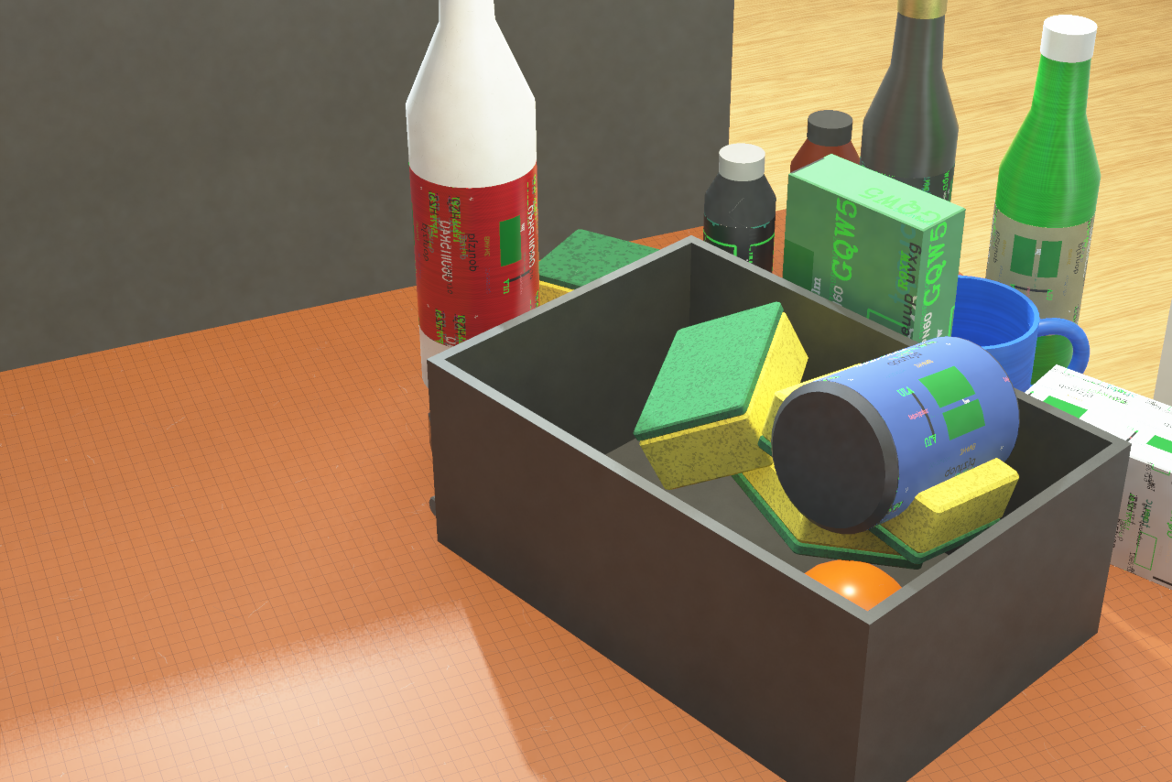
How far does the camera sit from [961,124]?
3.055 meters

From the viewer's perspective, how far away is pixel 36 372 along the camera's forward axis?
121.7 cm

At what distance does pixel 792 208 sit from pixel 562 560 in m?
0.243

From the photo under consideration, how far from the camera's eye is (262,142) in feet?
4.846

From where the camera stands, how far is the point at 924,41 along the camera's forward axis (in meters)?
1.154

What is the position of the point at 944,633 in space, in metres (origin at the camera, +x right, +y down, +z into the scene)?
(0.164, 0.111, 0.869)

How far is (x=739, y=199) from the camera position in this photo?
1239mm

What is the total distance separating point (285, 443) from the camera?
1.147 m

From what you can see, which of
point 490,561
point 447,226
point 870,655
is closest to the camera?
point 870,655

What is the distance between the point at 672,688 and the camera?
3.103 ft

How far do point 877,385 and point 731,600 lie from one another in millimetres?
120

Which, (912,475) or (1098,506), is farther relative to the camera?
(1098,506)

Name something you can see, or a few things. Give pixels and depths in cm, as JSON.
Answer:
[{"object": "sponge", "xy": [719, 396], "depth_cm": 96.3}, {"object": "bottle", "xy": [742, 206], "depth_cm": 123.9}]

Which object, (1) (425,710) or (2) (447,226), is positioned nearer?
(1) (425,710)

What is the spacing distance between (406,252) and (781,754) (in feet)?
2.548

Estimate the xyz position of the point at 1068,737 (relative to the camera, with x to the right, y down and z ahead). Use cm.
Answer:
(23.6, 16.9, 92.9)

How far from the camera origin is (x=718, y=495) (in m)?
1.095

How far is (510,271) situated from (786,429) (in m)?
0.292
